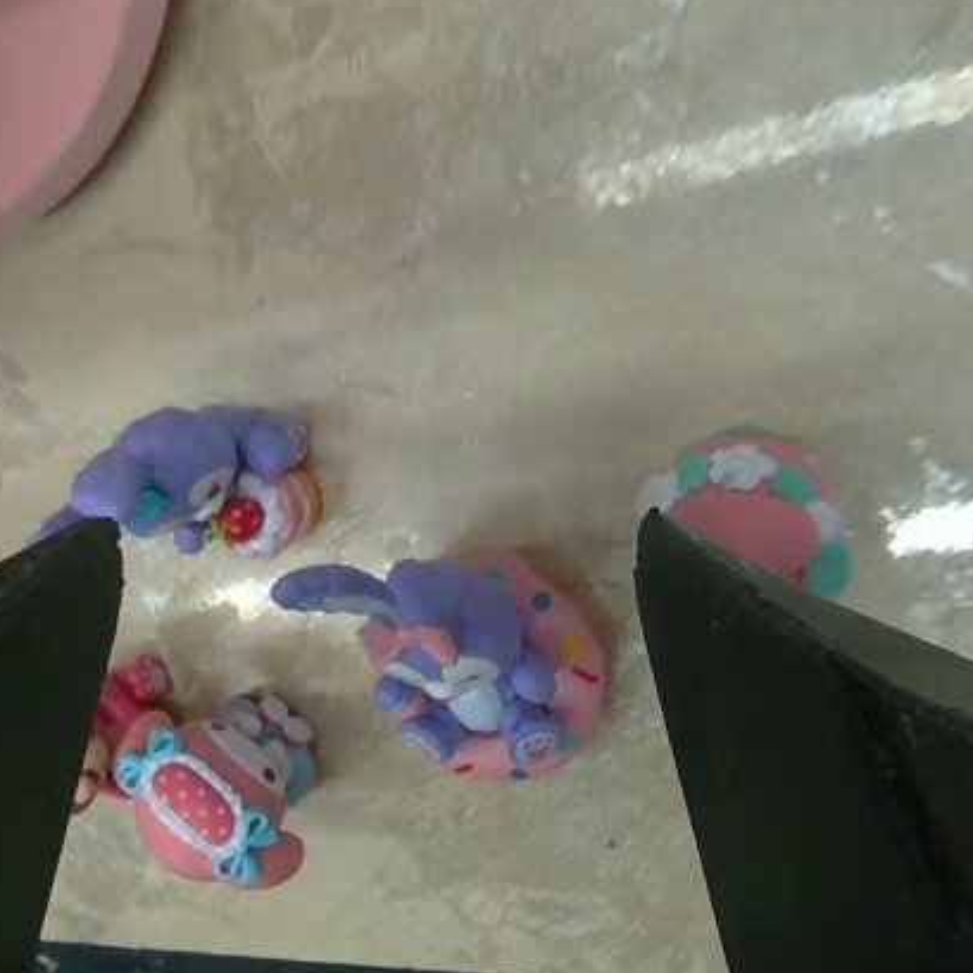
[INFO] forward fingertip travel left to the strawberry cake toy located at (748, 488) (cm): 2
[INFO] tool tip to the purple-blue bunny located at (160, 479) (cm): 9
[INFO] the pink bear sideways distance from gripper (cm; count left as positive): 5
